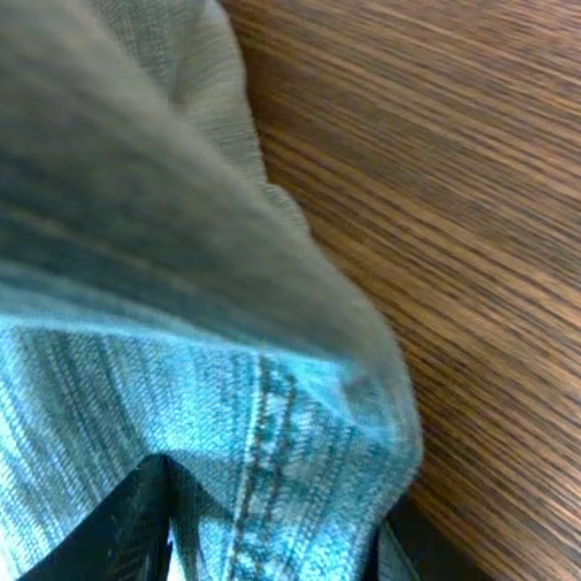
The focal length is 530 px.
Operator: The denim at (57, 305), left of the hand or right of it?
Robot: Left.
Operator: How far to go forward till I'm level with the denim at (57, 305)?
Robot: About 1.8 centimetres.
